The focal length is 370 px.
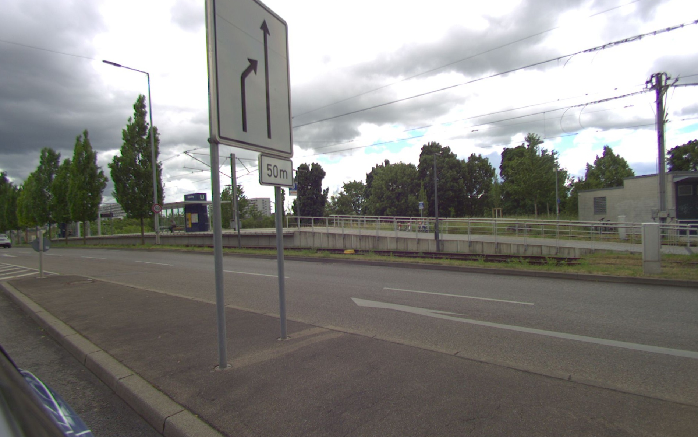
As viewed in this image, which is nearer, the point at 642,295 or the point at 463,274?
the point at 642,295

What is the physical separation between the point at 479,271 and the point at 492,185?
35.4m

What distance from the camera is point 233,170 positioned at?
3099cm

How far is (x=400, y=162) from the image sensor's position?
4715 cm

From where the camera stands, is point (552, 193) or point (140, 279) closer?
point (140, 279)

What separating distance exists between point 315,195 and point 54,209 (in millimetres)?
32467

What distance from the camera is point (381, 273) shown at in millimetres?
10432

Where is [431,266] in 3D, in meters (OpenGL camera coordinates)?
(2.46, -1.41, -11.03)

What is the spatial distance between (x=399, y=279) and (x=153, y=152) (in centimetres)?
2096

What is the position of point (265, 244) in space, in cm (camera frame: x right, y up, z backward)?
(-586, -178, -2584)

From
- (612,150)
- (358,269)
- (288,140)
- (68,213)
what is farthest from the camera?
(612,150)

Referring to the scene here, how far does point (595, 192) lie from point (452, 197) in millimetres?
16164

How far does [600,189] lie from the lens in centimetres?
3454

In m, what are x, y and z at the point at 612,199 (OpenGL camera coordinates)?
(19.53, 1.38, -27.48)

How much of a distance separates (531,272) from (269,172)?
7922mm

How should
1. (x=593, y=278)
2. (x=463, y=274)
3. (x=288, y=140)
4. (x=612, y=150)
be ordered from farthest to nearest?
(x=612, y=150) → (x=463, y=274) → (x=593, y=278) → (x=288, y=140)

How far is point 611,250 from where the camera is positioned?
13862 mm

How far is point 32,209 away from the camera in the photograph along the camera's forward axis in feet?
126

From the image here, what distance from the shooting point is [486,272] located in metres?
10.1

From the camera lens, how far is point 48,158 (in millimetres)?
38748

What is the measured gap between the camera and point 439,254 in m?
16.6

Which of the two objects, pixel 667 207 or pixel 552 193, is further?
pixel 552 193

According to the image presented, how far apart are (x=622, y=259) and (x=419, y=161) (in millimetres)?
36477
